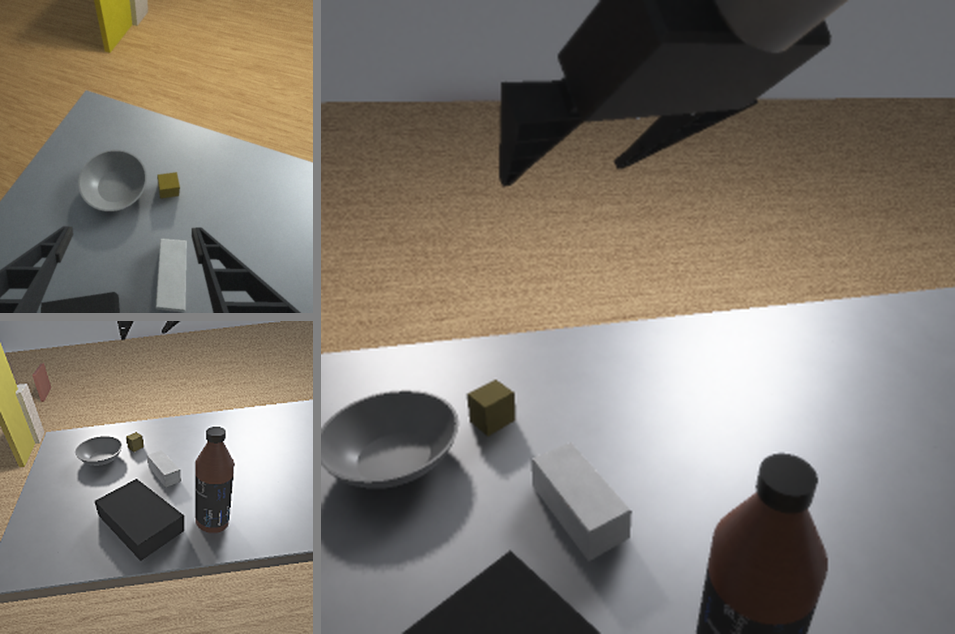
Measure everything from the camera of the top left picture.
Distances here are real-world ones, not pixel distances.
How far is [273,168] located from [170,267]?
27.6cm

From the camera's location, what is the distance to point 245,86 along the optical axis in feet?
5.080

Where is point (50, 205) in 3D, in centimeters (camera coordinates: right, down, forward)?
(-19.6, 9.0, 52.3)

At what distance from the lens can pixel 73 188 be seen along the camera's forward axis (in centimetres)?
53.9

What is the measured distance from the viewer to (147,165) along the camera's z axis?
56.1cm

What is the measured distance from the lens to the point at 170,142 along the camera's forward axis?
59.0 centimetres

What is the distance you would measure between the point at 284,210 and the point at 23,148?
48.70 inches

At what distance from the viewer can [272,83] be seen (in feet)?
5.090

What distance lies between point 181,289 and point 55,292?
0.652 feet

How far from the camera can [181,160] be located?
56.6 centimetres

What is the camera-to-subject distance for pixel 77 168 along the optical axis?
56.3 centimetres

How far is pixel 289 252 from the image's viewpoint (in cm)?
46.9

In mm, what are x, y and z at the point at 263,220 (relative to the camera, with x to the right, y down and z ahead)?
(184, 110, 498)

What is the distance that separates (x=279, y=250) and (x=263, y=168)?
0.499 feet

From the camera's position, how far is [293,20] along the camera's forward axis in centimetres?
183.7

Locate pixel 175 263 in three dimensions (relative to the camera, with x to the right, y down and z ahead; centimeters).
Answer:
(2.9, 16.1, 42.9)
